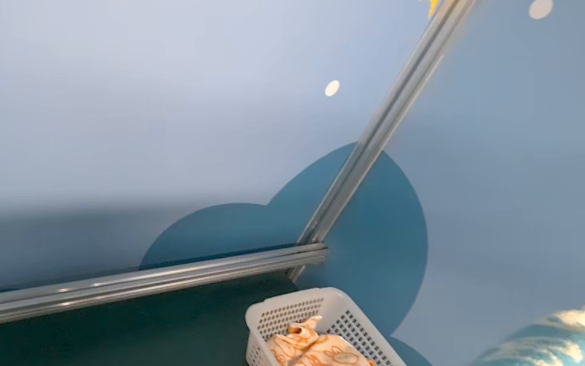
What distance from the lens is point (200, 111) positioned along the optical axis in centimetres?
57.5

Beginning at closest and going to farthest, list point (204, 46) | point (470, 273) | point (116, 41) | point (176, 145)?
point (116, 41)
point (204, 46)
point (176, 145)
point (470, 273)

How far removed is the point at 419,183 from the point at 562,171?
19.3 centimetres

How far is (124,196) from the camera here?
1.904 feet

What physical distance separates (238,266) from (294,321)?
14.4 centimetres

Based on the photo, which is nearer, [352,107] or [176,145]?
[176,145]

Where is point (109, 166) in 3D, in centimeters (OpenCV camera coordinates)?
(-25.5, -2.2, 53.3)

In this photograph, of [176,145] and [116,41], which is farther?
[176,145]

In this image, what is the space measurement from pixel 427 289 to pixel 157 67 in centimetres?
58.1

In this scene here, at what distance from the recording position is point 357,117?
31.30 inches

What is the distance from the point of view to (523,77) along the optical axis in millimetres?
693

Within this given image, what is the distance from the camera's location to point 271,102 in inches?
25.45

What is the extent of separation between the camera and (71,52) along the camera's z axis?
1.378 feet

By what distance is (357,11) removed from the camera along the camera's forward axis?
642mm

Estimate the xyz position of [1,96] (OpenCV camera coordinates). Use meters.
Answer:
(-0.311, -0.090, 0.396)

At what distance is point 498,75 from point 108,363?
27.88 inches

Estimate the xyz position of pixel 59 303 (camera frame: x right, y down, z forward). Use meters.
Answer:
(-0.358, 0.170, 0.546)

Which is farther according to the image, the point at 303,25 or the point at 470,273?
the point at 470,273

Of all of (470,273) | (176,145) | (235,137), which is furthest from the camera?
(470,273)

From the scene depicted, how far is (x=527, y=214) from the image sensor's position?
26.92 inches

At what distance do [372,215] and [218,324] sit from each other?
359 mm

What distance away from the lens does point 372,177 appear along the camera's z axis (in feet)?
2.779

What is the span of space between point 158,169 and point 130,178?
1.73 inches
